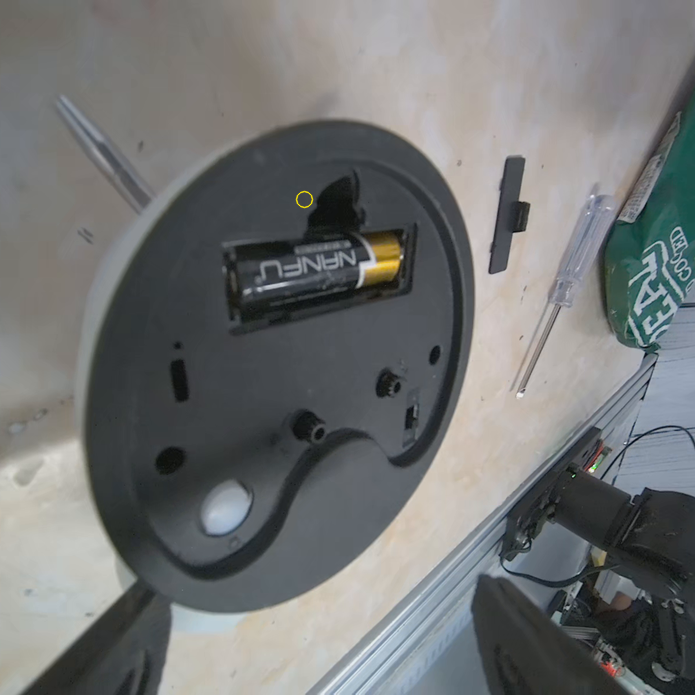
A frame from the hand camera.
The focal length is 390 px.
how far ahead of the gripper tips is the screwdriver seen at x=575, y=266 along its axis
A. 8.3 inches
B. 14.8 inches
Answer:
A. 8.3 inches
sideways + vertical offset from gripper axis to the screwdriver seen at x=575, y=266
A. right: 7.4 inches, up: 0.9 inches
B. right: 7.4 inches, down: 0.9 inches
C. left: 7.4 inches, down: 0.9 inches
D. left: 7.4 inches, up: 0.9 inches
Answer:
A. right: 7.4 inches, up: 0.9 inches
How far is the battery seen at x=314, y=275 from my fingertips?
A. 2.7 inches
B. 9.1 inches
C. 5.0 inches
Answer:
A. 2.7 inches
